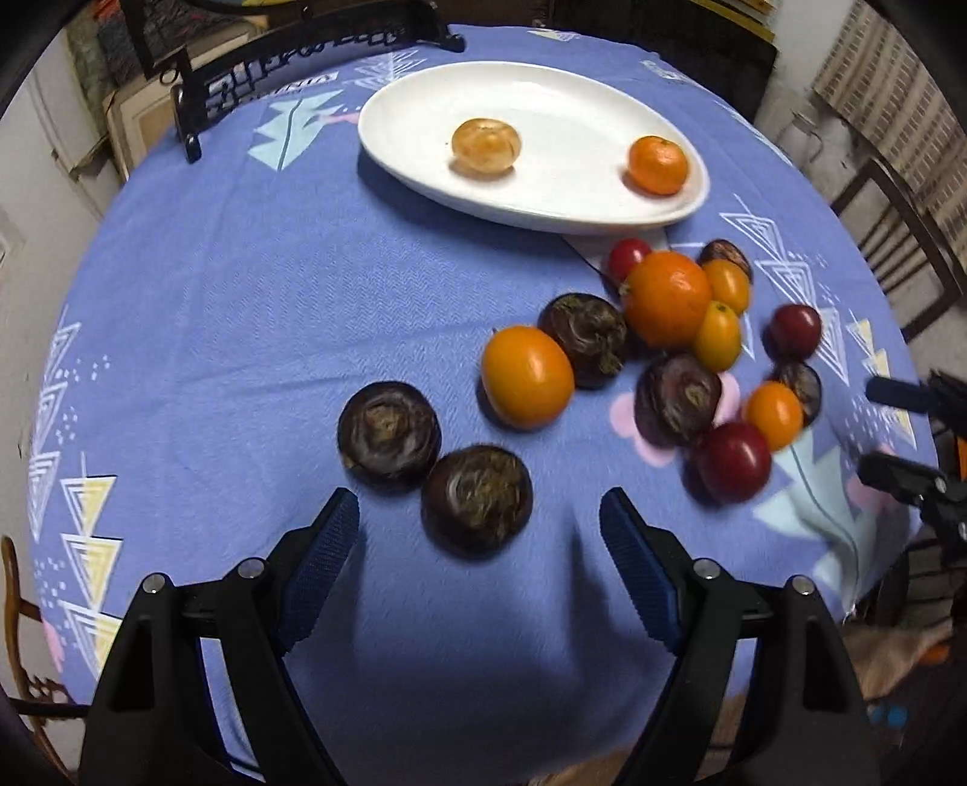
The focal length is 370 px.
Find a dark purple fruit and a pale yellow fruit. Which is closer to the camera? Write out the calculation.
Dark purple fruit: at (478, 498), depth ≈ 12.1 cm
Pale yellow fruit: at (486, 146), depth ≈ 18.0 cm
Depths: 12.1 < 18.0
Closer: dark purple fruit
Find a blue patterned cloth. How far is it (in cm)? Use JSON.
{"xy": [212, 291], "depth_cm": 17.4}
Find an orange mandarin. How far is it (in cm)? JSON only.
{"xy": [657, 166], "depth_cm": 18.8}
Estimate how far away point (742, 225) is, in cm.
22.8
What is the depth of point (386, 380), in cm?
16.0
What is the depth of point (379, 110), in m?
0.205
